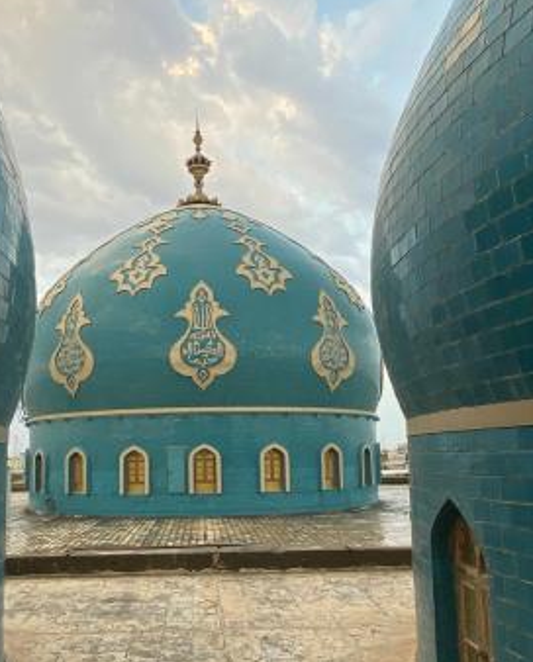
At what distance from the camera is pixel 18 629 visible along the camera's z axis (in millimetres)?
10038

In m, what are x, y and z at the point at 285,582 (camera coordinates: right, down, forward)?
(0.40, 5.58, 13.72)

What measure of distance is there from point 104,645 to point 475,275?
781 cm

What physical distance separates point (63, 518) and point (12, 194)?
1813 cm

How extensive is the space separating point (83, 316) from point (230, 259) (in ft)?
19.6

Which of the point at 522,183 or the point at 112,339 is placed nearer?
the point at 522,183

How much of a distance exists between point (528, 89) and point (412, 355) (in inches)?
116

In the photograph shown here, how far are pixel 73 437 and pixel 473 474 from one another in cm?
1979

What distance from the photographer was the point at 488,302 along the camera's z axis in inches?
225

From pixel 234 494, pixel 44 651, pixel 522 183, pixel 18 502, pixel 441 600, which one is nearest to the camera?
pixel 522 183

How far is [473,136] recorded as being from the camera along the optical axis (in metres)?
5.97

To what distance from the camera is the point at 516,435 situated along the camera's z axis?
5.68m

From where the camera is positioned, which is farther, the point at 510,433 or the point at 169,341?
the point at 169,341

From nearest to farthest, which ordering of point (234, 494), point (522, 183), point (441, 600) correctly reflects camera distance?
point (522, 183)
point (441, 600)
point (234, 494)

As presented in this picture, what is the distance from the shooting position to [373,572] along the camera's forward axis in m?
14.6

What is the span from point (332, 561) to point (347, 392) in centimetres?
1100

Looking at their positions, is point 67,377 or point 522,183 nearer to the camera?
point 522,183

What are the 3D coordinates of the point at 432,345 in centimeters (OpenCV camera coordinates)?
(168, 18, 679)

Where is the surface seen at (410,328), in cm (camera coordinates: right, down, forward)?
(155, 0, 722)

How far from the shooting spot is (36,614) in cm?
1098

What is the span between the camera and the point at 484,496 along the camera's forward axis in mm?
6089

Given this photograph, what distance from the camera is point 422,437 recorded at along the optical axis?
25.1 feet

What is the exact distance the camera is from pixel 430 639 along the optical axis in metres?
7.29
